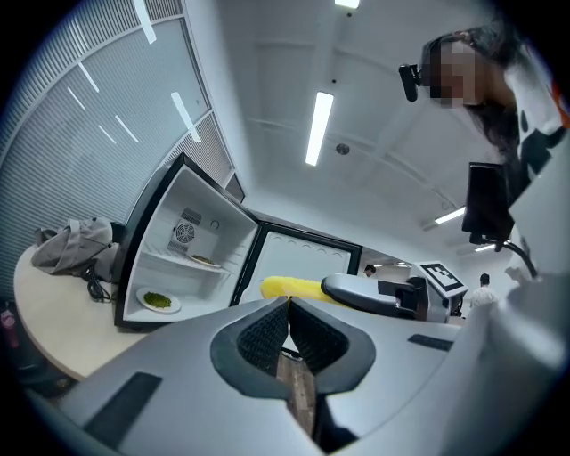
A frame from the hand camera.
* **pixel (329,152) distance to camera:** 214 centimeters
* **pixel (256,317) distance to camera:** 7 centimeters
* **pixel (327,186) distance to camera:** 292 centimeters
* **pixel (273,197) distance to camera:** 297 centimeters
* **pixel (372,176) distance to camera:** 221 centimeters
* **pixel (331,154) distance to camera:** 215 centimeters
